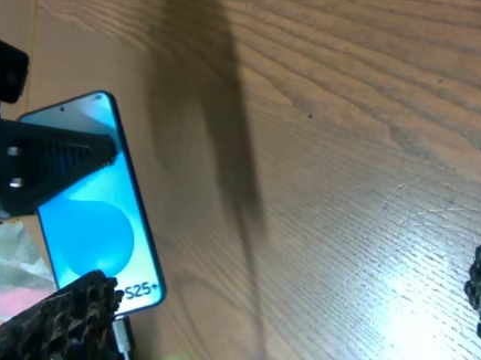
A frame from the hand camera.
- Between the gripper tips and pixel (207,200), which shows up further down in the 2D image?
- The gripper tips
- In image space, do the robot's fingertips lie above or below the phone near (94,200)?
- Below
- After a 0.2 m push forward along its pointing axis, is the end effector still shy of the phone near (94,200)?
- No
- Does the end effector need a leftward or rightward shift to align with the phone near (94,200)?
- Left
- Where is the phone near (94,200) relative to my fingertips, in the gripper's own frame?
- 0.128 m to the left; 0.058 m down; 0.142 m forward
